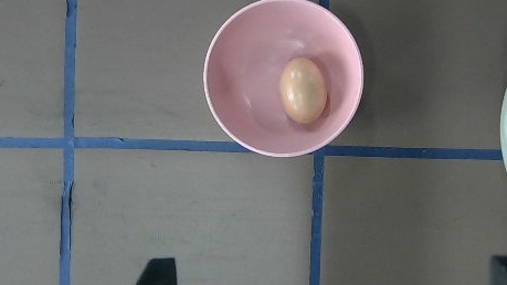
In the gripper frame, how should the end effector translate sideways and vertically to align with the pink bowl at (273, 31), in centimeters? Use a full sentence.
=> Aligning the claw with the pink bowl at (273, 31) in the gripper's frame takes 2.8 centimeters to the left and 7.4 centimeters up.
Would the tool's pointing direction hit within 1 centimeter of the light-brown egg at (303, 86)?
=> No
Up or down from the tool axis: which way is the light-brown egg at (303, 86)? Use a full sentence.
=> In the end effector's frame, the vertical direction toward the light-brown egg at (303, 86) is up.
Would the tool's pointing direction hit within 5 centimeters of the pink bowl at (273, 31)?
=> No
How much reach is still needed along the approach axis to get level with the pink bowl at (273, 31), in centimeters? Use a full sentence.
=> The axial distance from the jaws to the pink bowl at (273, 31) is 31.4 centimeters.
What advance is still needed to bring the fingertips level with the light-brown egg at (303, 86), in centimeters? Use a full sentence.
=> Counting only the direction the gripper points, the light-brown egg at (303, 86) is ahead of the jaw tips by 29.3 centimeters.
